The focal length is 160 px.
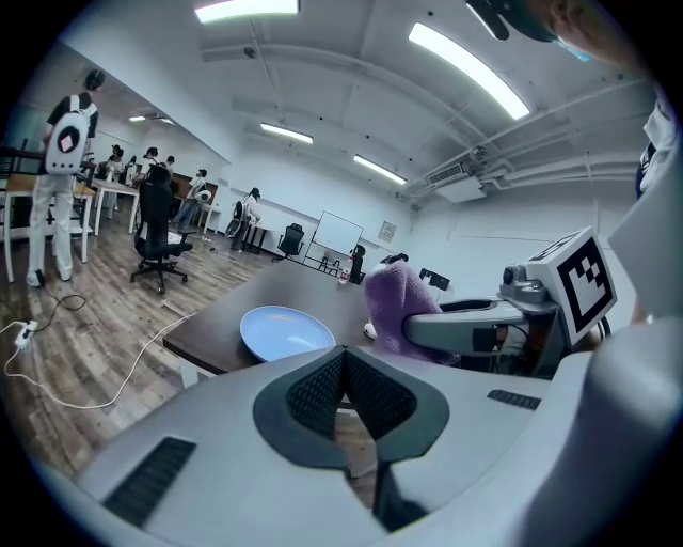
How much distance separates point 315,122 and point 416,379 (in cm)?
449.0

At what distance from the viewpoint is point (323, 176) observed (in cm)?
440.7

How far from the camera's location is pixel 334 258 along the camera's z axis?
4623mm

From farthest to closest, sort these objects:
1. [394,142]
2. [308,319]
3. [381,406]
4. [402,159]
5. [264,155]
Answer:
1. [264,155]
2. [402,159]
3. [394,142]
4. [308,319]
5. [381,406]

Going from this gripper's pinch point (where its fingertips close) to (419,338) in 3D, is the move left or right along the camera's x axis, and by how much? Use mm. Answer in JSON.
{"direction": "right", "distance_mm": 57}

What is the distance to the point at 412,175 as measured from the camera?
3.615 m

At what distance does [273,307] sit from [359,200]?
188.67 inches

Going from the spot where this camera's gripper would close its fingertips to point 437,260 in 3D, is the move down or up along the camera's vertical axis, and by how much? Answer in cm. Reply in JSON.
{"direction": "up", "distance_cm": 28.1}

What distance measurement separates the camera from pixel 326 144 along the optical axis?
3.623 meters

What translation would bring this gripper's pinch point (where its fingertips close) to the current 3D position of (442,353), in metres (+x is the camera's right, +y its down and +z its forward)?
(0.076, 0.017, 0.006)

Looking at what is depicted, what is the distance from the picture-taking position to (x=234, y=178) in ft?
13.179

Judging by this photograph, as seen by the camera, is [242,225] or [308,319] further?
[242,225]

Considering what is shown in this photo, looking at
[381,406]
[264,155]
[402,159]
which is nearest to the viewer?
[381,406]

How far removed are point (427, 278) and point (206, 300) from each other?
291.7 centimetres

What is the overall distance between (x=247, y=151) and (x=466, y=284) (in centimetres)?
666.7

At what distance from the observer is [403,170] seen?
11.909ft

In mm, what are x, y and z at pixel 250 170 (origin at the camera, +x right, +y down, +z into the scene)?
(-2817, -3023, 4047)

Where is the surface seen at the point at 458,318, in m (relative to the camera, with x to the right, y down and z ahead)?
(0.090, 0.038, 0.108)

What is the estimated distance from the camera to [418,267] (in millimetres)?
3934

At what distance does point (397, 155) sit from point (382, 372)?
433.4 centimetres

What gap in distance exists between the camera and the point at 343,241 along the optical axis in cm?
451.5

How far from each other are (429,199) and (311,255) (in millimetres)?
3896

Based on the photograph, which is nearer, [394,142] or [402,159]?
[394,142]

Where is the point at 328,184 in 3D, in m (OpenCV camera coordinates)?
(-0.450, -2.550, 4.460)

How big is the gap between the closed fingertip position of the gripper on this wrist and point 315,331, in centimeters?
40.8

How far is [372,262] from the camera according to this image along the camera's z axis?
4.972 meters

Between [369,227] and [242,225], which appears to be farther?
[369,227]
